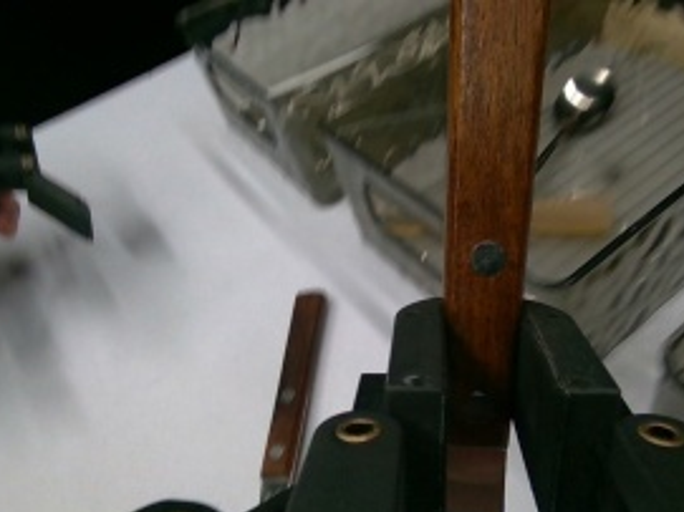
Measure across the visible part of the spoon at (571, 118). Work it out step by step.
Physical span ≈ 2.5 cm
Edges: (553, 106), (586, 129)
Span in pixels = √((586 − 553)² + (129 − 106)²) = 40 px
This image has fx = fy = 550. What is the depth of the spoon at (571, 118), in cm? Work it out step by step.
Distance = focal length × physical span ÷ span in pixels = 550 × 2.5 ÷ 40 = 34.4 cm
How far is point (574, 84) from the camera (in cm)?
33.6
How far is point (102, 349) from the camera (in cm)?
29.9
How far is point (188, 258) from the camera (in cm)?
33.2
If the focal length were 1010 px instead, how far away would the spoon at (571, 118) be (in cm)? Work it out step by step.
Distance = focal length × physical span ÷ span in pixels = 1010 × 2.5 ÷ 40 = 63.1 cm
